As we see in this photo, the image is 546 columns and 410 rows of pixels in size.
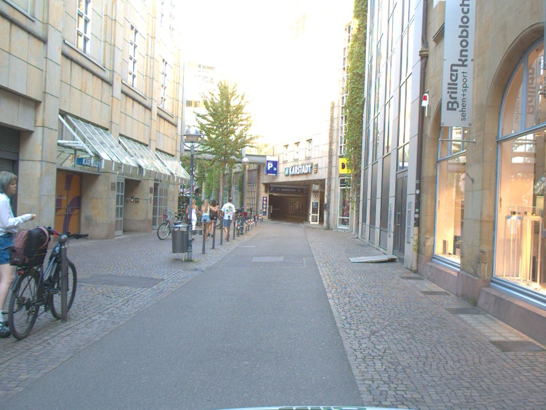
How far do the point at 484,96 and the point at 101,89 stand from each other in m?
14.5

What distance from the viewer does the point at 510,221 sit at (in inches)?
335

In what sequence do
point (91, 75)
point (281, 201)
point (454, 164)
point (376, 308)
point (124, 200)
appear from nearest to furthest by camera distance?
point (376, 308) → point (454, 164) → point (91, 75) → point (124, 200) → point (281, 201)

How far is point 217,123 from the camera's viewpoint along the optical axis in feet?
110

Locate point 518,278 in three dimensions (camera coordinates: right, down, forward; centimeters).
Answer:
(358, 102, 791)

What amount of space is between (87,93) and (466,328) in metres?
15.1

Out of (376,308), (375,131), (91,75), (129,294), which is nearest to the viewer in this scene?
(376,308)

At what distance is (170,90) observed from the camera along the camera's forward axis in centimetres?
3000

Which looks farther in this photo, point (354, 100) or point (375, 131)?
point (354, 100)

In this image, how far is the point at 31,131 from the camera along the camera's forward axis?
15.2 meters

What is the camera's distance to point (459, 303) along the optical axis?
8.73 m

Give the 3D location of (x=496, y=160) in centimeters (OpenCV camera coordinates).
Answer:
(352, -68, 858)

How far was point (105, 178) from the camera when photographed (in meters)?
20.5

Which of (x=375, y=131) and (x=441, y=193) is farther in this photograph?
(x=375, y=131)

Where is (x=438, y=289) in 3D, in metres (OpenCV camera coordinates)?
(3.08, 1.50, 10.15)

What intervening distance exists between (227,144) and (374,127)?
13.6 meters

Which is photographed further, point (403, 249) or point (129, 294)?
point (403, 249)

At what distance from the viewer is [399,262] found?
48.3ft

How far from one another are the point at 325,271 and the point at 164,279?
3656 mm

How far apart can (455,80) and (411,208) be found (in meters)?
5.03

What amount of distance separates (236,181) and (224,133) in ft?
85.4

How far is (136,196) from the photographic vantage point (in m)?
25.8

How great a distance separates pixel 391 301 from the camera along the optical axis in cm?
882
